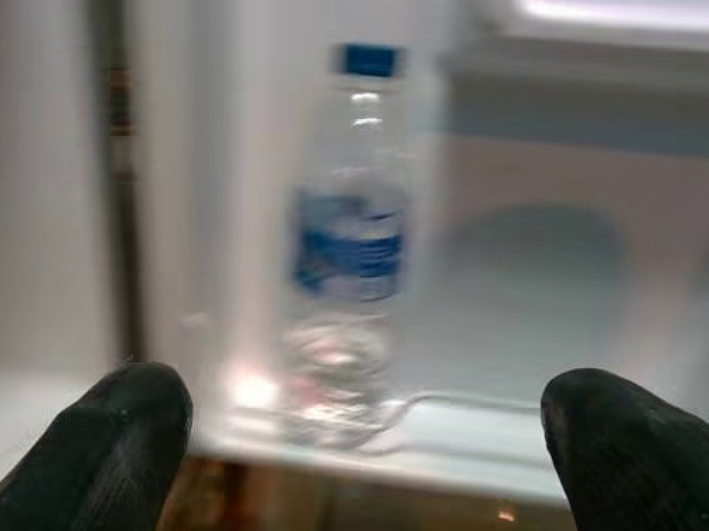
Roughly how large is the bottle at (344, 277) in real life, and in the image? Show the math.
Physical span ≈ 21.7 cm
Edge pixels: (330, 444), (364, 45)
Apparent span = sqrt((364 - 330)^2 + (444 - 45)^2) = 400 px
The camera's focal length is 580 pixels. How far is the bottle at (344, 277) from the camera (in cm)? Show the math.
Depth = focal length * physical span / apparent span = 580 * 21.7 / 400 = 31.5 cm
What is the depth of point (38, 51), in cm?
31.5
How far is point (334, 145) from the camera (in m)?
0.299
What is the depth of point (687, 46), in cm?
21.3
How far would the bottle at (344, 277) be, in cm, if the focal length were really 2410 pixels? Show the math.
Depth = focal length * physical span / apparent span = 2410 * 21.7 / 400 = 130.7 cm
